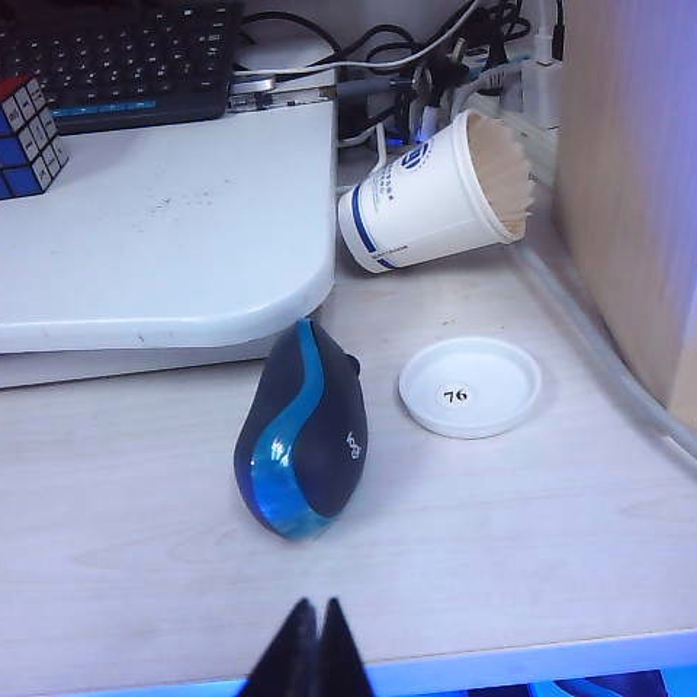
If the arm swaps the places of the paper cup and the dark blue mouse, which way does the paper cup travel in the image, right or left?
Left
Which way could the paper cup slide in the image and risk hitting the dark blue mouse, right or left?
Left
